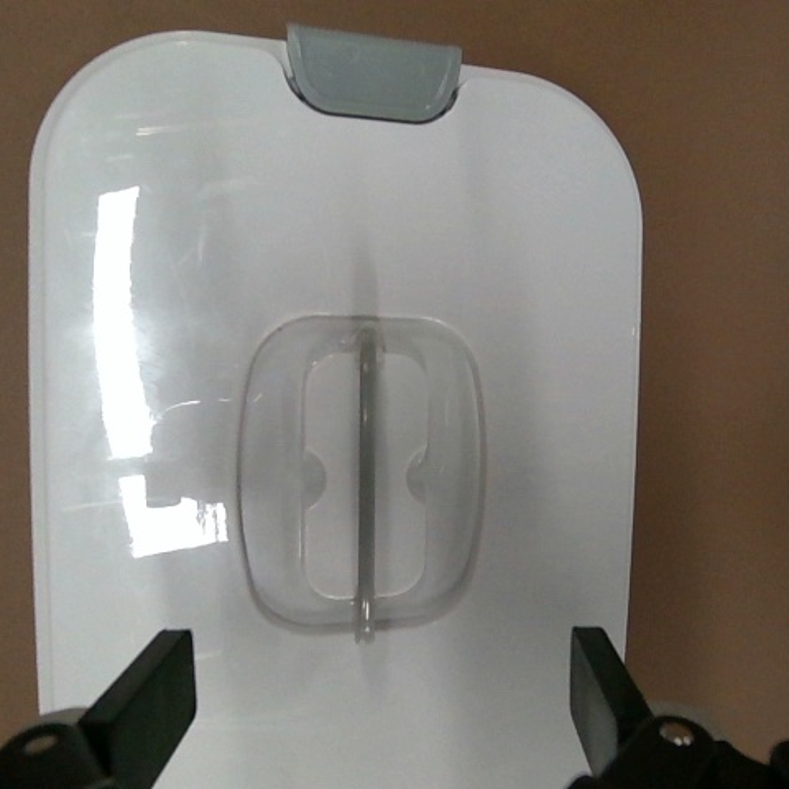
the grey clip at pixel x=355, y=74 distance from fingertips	19.5 centimetres.
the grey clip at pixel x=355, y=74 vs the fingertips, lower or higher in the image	Higher.
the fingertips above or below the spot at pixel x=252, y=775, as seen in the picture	Above.
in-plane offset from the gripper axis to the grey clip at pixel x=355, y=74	Left by 1.5 centimetres, then up by 17.6 centimetres.
